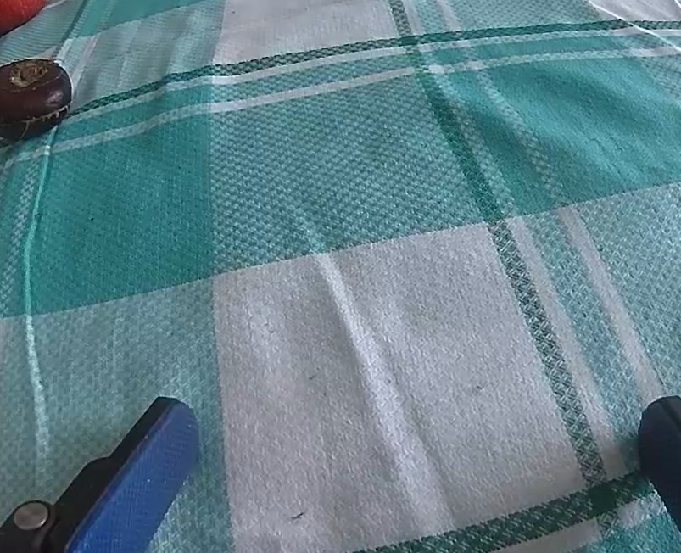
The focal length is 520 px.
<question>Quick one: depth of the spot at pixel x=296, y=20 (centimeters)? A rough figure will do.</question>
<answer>Roughly 21 cm</answer>
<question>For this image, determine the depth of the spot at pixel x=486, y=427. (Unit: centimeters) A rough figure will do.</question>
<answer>Roughly 11 cm</answer>
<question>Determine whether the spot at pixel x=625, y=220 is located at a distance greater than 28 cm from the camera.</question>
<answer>No</answer>
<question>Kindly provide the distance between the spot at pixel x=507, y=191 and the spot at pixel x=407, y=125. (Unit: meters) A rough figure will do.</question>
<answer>Roughly 0.04 m</answer>
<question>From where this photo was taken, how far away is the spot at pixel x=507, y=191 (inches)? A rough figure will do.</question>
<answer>Roughly 6 in</answer>
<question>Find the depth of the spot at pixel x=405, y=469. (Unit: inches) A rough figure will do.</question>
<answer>Roughly 4 in</answer>
